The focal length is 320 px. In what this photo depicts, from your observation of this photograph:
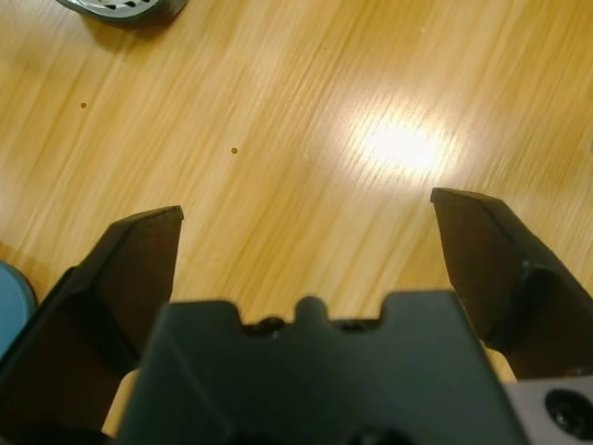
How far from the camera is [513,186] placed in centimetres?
21.5

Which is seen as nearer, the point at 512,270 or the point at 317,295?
the point at 512,270

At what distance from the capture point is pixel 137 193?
211 mm

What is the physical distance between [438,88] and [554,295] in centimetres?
18.5

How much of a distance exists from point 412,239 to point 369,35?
137mm

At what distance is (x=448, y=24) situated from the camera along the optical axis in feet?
0.709

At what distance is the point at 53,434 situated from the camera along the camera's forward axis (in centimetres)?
6.1

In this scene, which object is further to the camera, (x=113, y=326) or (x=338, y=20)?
(x=338, y=20)

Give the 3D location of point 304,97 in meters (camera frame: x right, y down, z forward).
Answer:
(0.005, -0.082, 0.214)

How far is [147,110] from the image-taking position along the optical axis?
0.212 meters

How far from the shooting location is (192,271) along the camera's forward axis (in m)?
0.211

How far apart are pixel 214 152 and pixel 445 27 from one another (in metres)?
0.175

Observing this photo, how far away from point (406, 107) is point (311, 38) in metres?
0.076

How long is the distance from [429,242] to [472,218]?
4.94 inches

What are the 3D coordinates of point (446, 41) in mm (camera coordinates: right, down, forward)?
(100, -121, 216)

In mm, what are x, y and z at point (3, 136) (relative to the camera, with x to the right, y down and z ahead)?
(-184, -54, 209)

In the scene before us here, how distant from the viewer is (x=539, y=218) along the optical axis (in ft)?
0.703

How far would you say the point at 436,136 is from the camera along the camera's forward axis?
0.215 meters

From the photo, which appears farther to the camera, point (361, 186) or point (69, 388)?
point (361, 186)

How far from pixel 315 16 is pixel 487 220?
18.9 centimetres

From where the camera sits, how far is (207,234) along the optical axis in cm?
21.1
